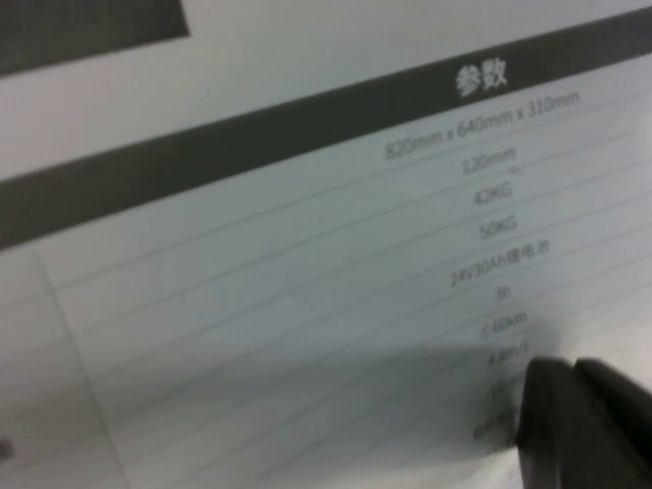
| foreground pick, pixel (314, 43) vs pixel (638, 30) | pixel (314, 43) |
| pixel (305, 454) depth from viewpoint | 10.2 cm |
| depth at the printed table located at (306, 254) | 9.6 cm |
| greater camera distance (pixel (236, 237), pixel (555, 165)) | pixel (555, 165) |
